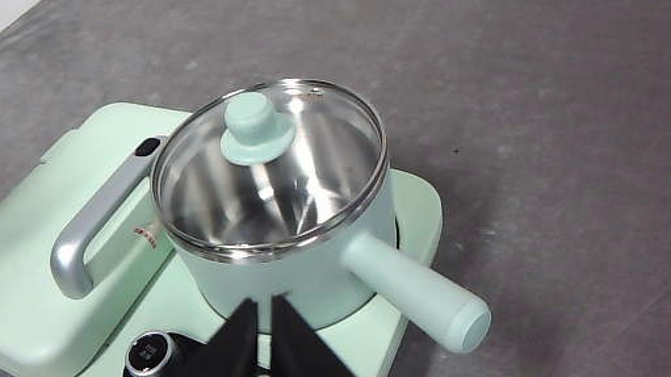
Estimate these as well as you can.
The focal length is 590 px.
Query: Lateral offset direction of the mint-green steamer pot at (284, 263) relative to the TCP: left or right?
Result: right
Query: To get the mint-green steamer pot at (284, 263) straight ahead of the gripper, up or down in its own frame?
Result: down
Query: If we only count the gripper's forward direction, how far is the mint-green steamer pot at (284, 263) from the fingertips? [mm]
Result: 192 mm
